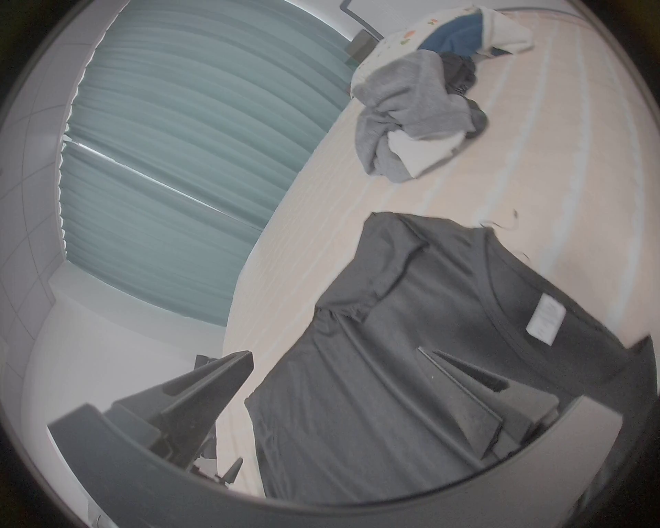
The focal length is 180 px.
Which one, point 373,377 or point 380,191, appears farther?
point 380,191

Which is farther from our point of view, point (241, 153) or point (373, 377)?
point (241, 153)

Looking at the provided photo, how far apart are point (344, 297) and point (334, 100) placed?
58.78 inches

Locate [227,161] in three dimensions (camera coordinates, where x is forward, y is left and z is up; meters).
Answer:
(1.120, 0.774, 0.780)

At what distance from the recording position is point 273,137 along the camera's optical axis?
1.11 m

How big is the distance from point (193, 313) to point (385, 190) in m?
2.60

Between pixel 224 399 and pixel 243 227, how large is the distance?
5.368ft

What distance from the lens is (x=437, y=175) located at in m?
0.20

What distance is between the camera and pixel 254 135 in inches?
41.97

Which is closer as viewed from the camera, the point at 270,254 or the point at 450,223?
the point at 450,223

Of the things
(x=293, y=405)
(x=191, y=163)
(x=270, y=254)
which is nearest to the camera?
(x=293, y=405)

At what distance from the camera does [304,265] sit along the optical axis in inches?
16.51

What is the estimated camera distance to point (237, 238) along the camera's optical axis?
1524 millimetres

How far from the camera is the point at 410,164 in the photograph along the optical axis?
0.22 metres

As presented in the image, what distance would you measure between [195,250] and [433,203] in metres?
1.92

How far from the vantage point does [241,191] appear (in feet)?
4.25

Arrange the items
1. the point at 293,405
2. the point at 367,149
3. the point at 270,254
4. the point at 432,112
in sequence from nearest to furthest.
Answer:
1. the point at 432,112
2. the point at 293,405
3. the point at 367,149
4. the point at 270,254

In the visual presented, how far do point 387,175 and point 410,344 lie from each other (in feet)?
0.82

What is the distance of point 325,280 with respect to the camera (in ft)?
1.05

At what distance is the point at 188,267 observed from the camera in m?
1.56

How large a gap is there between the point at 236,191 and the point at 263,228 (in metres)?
0.40

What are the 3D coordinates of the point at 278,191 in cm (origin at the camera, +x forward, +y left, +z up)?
(137.2, 41.5, 59.7)

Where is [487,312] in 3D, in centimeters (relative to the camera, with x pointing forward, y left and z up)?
(10.9, -12.6, -3.8)
